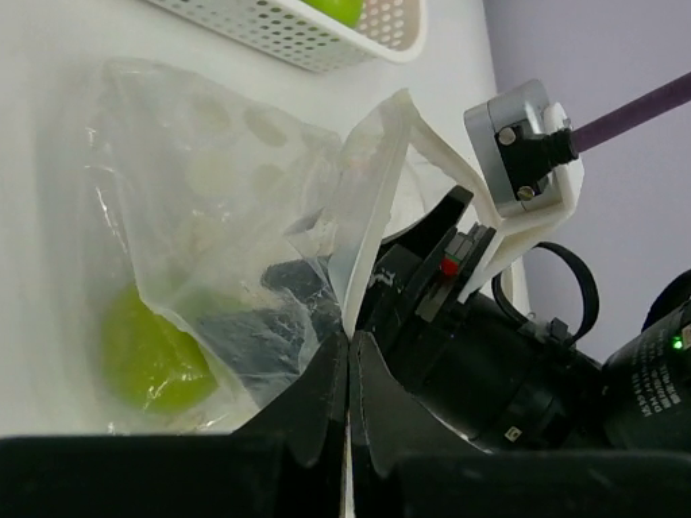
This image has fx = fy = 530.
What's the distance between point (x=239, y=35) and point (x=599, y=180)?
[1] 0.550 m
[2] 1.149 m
1
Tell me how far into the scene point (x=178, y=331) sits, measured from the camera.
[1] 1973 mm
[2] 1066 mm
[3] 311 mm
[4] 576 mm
3
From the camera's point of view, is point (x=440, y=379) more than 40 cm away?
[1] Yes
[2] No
2
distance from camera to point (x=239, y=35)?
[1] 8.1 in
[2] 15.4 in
2
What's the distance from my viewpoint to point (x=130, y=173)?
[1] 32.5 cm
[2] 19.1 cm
1
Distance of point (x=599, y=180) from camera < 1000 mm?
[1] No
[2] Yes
2
